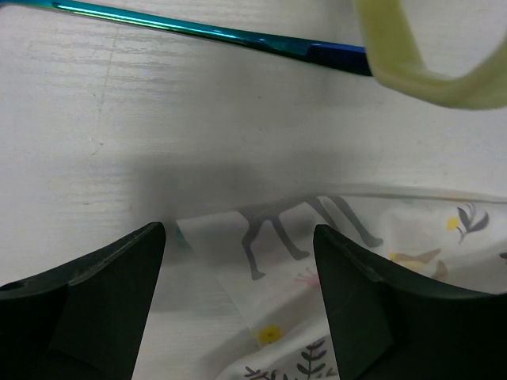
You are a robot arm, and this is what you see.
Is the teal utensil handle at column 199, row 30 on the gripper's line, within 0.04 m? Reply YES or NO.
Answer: NO
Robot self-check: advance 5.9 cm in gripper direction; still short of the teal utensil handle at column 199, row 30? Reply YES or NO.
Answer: NO
